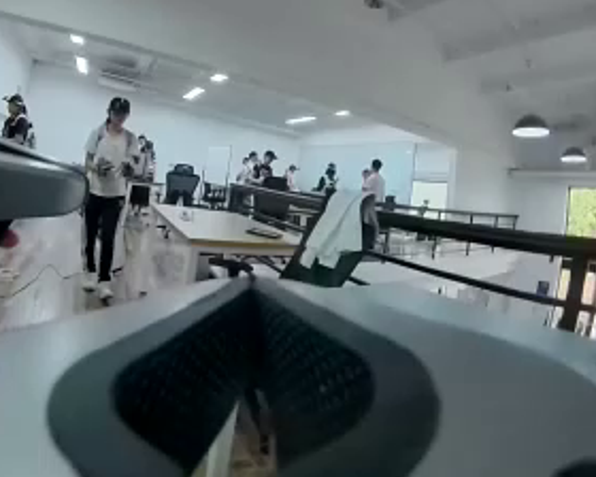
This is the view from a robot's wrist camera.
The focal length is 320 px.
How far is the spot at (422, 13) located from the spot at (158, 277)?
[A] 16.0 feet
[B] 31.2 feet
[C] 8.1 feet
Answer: A
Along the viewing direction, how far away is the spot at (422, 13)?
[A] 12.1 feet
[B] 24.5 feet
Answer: A
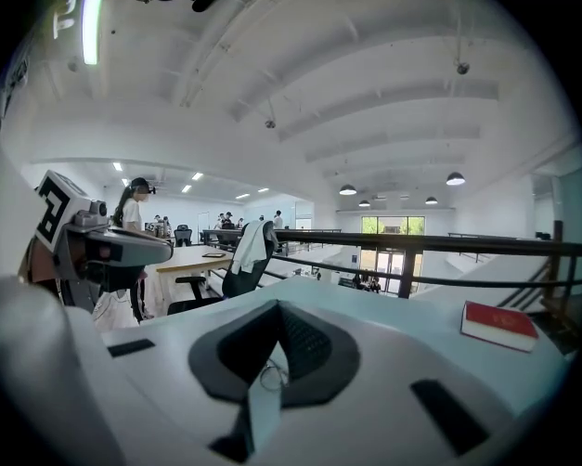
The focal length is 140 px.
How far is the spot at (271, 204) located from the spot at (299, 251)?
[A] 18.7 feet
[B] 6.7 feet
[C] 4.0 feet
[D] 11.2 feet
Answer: B
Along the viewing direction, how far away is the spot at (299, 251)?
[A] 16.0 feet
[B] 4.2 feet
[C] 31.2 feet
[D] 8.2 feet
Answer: A
